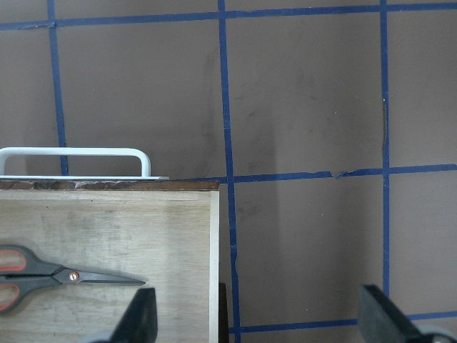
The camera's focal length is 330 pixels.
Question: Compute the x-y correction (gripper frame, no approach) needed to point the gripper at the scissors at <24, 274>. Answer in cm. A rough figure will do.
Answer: 24 centimeters left, 8 centimeters down.

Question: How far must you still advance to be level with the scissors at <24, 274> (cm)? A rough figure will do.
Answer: 20 centimeters.

